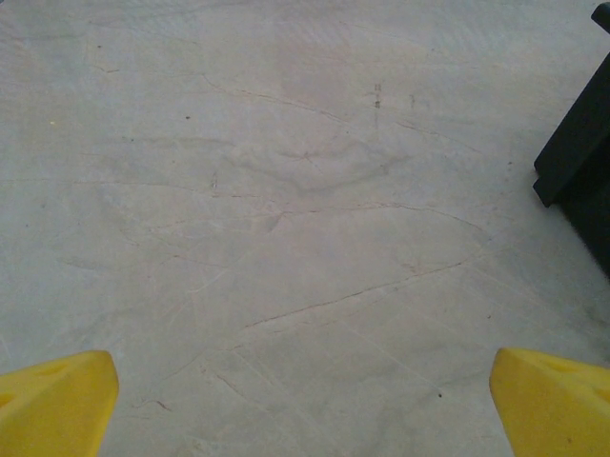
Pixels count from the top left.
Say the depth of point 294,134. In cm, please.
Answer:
21.9 cm
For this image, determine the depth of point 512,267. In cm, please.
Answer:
16.6 cm
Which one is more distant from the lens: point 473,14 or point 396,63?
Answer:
point 473,14
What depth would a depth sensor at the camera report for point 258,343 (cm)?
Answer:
14.6 cm
